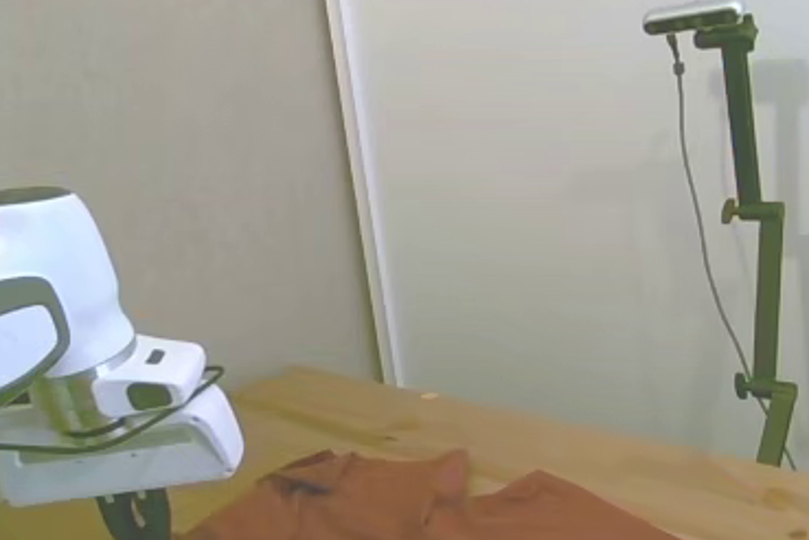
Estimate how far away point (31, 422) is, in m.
0.685
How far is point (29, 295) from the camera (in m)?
0.580
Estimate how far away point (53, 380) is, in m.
0.638
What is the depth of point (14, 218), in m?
0.595
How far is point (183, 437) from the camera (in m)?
0.687
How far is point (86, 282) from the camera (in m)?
0.629
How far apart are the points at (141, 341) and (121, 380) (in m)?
0.059
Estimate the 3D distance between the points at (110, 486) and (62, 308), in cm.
17.8
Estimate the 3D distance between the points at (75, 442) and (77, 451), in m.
0.008
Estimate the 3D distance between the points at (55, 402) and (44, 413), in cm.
1.9
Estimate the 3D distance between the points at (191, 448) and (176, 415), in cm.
3.7
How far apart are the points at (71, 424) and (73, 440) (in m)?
0.045
